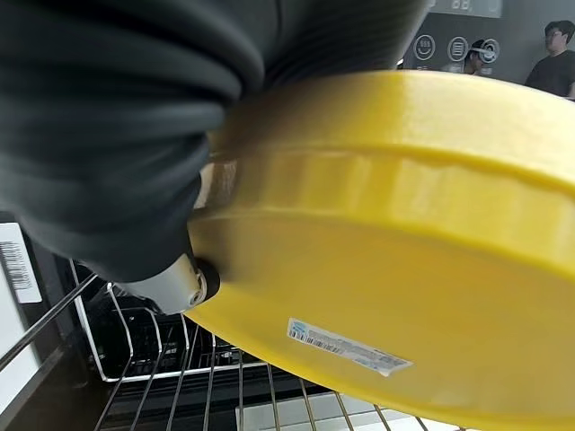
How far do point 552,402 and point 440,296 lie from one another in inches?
4.12

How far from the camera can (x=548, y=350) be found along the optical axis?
110 millimetres

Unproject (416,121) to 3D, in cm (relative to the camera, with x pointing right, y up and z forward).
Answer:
(3.1, 2.3, 6.1)

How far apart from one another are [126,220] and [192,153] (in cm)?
2.2

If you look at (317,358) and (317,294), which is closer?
(317,294)

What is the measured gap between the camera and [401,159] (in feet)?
0.197

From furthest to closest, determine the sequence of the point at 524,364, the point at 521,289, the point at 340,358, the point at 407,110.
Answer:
the point at 340,358
the point at 524,364
the point at 521,289
the point at 407,110

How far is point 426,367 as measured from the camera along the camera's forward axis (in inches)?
6.10

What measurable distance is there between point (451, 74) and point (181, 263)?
8.5cm

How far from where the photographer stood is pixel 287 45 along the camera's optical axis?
0.209 feet

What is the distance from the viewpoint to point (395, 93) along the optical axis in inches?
2.55

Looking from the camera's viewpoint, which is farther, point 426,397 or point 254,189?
point 426,397

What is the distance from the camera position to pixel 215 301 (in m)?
0.151

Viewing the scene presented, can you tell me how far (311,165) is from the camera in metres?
0.065

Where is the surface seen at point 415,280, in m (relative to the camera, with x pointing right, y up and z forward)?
(0.053, -0.019, 0.106)

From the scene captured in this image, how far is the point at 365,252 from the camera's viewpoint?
4.09 inches

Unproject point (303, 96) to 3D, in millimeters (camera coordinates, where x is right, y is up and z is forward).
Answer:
(7, 33, 72)

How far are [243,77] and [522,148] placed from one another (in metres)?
0.060

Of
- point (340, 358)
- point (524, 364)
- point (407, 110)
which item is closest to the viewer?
point (407, 110)

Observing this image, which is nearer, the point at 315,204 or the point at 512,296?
the point at 315,204

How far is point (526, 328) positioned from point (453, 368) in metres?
0.056

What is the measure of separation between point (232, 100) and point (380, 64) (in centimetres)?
4.1

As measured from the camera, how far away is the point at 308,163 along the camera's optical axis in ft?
0.215
